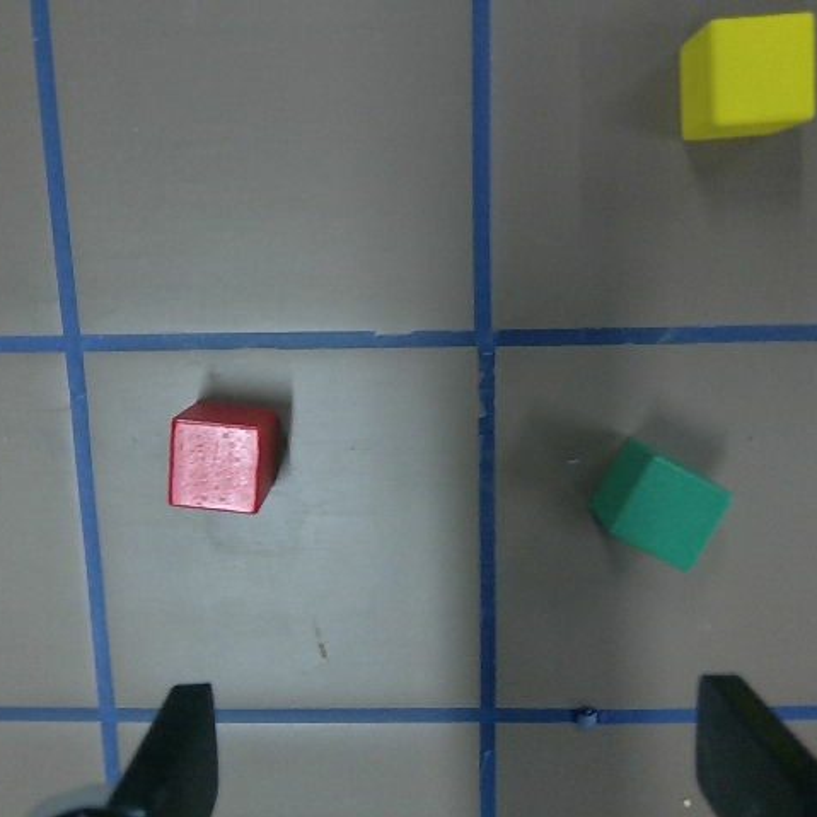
<question>How broad is the red block (m)?</question>
<answer>The red block is approximately 0.061 metres in width.</answer>
<question>How far should the jaws open to grab the green cube at (654, 504) (m)?</question>
<answer>To grasp the green cube at (654, 504), the gripper must open about 0.063 metres.</answer>
<question>Let me know the depth of the red block. Answer in m.</question>
<answer>Looking through the camera, the red block is about 0.428 metres away.</answer>
<question>From the camera, how far is the yellow cube at (746, 67) (m)?</question>
<answer>The yellow cube at (746, 67) is at a depth of 0.384 metres.</answer>
